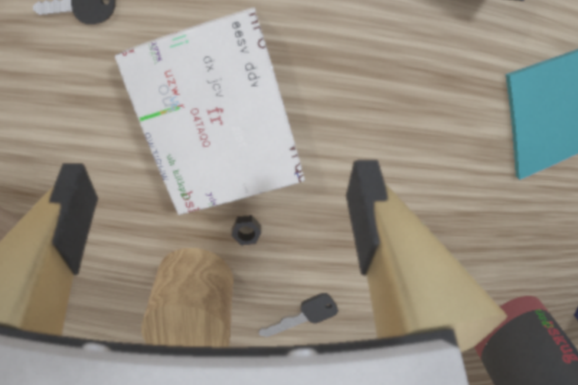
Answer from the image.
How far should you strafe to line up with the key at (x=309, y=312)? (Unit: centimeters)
My estimate is 3.6 centimeters right.
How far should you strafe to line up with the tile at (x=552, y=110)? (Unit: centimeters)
My estimate is 16.2 centimeters right.
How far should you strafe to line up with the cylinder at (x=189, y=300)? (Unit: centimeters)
My estimate is 2.1 centimeters left.
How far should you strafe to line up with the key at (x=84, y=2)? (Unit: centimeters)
My estimate is 6.1 centimeters left.
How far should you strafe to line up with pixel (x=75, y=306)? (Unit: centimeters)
My estimate is 10.2 centimeters left.
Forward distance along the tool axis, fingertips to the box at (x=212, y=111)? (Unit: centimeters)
I'd say 5.0 centimeters.
